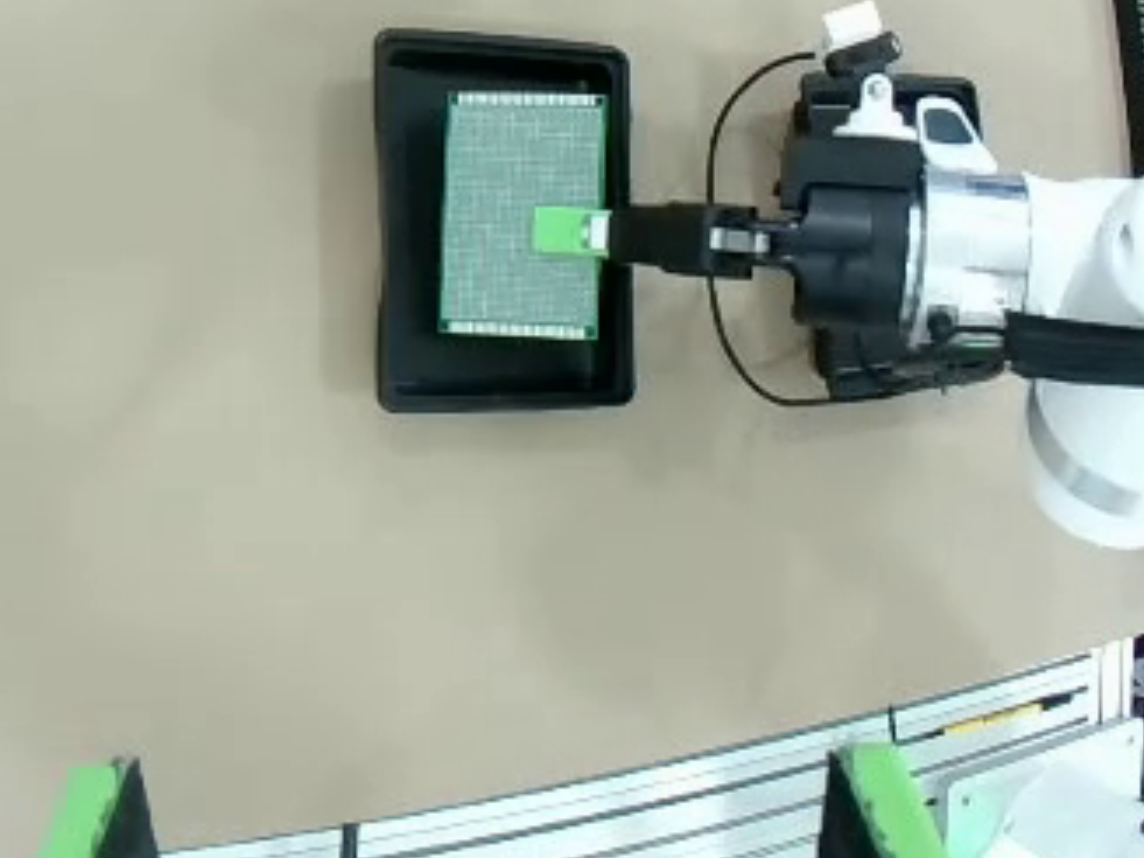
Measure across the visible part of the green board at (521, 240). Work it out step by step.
Physical span ≈ 12.0 cm
Edge pixels: (518, 337), (528, 92)
Apparent span = √((528 - 518)² + (337 - 92)²) = 245 px
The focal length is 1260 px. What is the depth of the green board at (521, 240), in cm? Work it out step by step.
Depth = focal length × physical span / apparent span = 1260 × 12.0 / 245 = 61.7 cm
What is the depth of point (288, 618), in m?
0.62
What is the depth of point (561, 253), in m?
0.61
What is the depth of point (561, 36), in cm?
67.0
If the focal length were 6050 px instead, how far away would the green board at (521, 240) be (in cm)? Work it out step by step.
Depth = focal length × physical span / apparent span = 6050 × 12.0 / 245 = 296.3 cm
